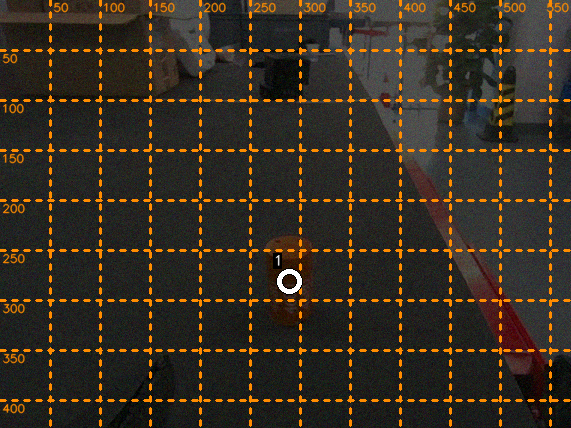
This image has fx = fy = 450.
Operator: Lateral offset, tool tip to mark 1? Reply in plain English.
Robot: About 3.4 centimetres left, I think.
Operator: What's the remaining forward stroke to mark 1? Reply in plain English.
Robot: Looks like 27.8 centimetres.
